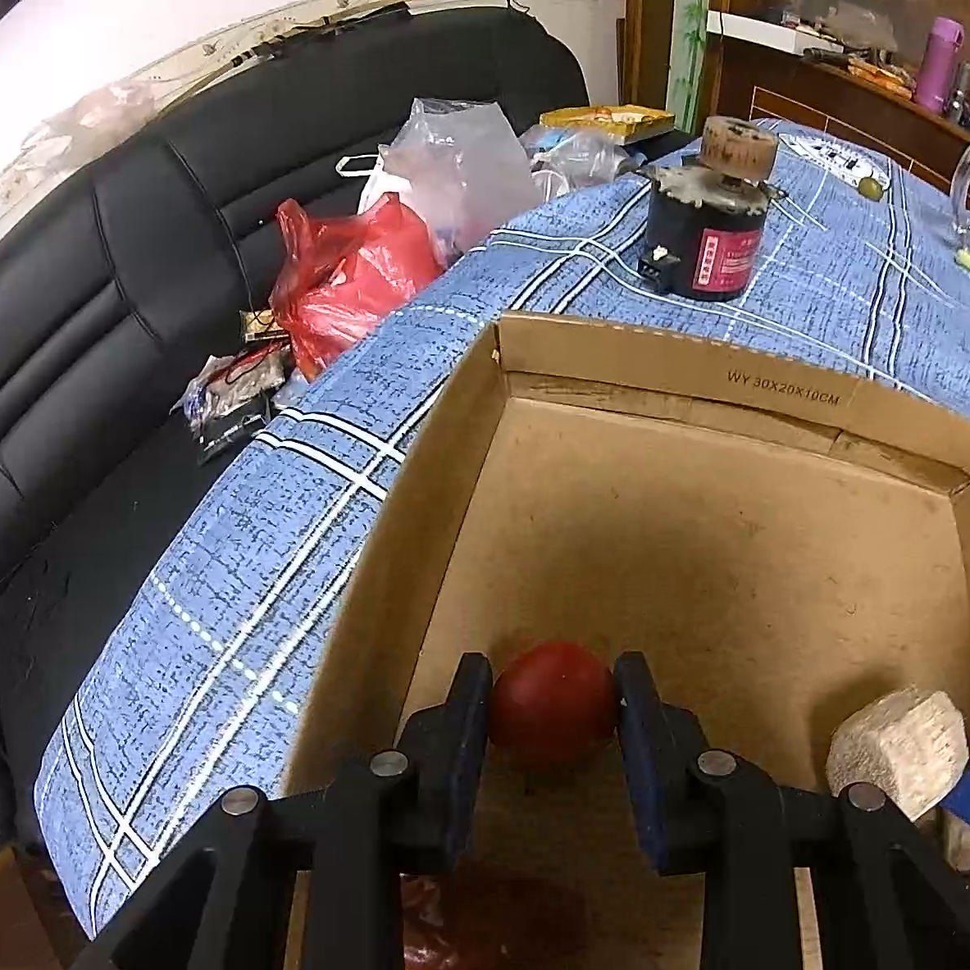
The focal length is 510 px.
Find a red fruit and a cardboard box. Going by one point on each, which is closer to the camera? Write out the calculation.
Red fruit: at (552, 702), depth ≈ 10.3 cm
Cardboard box: at (740, 525), depth ≈ 15.7 cm
Comparison: 10.3 < 15.7
Closer: red fruit
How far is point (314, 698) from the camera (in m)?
0.095
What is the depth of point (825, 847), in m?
0.062
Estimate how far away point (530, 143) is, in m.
0.709
